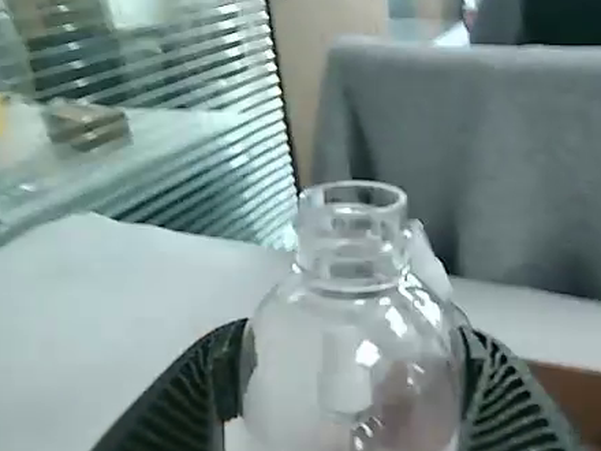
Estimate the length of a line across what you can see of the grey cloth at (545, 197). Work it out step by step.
Physical size ≈ 21.5 cm
Endpoints: (545, 48), (545, 289)
Size in the image = 289 - 48 = 241 px
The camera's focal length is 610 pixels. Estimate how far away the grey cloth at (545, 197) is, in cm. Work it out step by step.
Depth = focal length × physical size / size in the image = 610 × 21.5 / 241 = 54.4 cm
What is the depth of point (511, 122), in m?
0.52
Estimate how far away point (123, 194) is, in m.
1.07
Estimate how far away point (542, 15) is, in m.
0.86
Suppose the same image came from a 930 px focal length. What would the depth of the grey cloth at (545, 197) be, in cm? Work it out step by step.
Depth = focal length × physical size / size in the image = 930 × 21.5 / 241 = 83.0 cm
